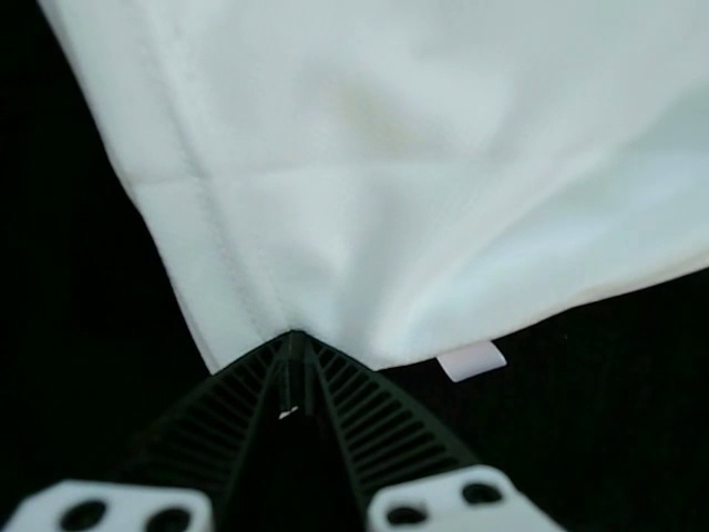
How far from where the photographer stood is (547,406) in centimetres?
13.9

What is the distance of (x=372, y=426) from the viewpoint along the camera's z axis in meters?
0.100

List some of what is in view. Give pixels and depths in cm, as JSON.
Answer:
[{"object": "white shirt", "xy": [421, 166], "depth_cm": 13.9}]

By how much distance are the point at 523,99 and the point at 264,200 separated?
76 mm

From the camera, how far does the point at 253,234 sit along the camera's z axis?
135 millimetres

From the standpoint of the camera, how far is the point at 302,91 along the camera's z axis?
0.431ft

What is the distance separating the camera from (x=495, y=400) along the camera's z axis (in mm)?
139

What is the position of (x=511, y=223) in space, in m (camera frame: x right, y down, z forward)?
(0.048, -0.010, 0.142)

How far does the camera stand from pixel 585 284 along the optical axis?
14.2cm

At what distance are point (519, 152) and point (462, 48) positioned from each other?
3.2cm

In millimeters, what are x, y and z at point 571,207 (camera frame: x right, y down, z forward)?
(66, -15, 145)

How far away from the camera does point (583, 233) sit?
5.71 inches

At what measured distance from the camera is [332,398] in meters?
0.107

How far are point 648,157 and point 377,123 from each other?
3.18 inches

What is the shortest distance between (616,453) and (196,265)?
12.6cm
